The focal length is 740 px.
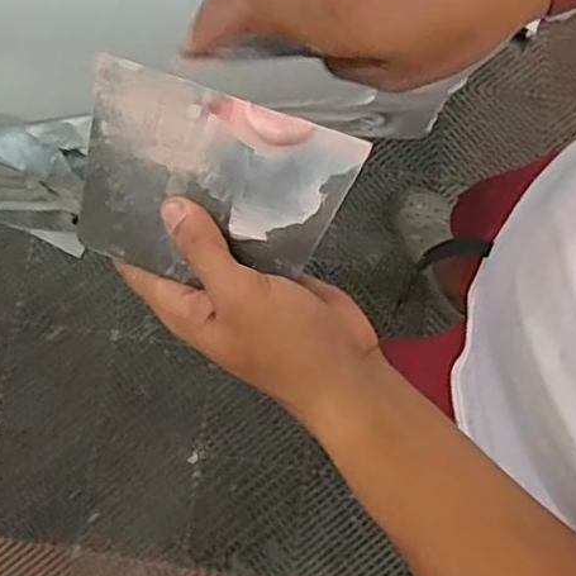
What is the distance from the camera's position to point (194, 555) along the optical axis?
4.544 feet

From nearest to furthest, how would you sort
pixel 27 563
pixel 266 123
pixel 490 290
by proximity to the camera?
1. pixel 266 123
2. pixel 490 290
3. pixel 27 563

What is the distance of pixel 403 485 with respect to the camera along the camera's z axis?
0.36 m

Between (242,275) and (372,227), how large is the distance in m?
1.16

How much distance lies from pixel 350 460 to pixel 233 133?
0.554 feet

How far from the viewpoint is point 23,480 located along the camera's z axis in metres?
1.41

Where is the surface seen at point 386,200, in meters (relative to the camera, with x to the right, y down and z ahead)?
(0.194, -0.178, 1.477)

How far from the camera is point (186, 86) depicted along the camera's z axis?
1.202 feet

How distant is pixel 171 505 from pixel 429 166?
0.83 m

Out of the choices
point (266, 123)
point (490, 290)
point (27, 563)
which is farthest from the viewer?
point (27, 563)

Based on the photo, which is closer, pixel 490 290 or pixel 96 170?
pixel 96 170

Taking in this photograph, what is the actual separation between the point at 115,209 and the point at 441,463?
20.7 cm

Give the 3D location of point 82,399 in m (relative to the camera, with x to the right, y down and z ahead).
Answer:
(-0.398, 0.212, 1.422)

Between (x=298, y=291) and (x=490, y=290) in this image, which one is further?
(x=490, y=290)

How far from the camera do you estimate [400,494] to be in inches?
14.27

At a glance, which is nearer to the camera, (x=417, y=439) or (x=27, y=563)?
(x=417, y=439)

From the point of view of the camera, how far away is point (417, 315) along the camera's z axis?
1486 mm

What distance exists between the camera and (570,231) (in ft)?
1.34

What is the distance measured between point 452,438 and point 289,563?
3.591 ft

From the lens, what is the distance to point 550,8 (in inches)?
13.99

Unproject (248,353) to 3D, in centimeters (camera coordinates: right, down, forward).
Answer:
(-1.9, 3.0, 35.0)

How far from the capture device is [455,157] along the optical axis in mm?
1514

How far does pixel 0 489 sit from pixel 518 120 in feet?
4.14
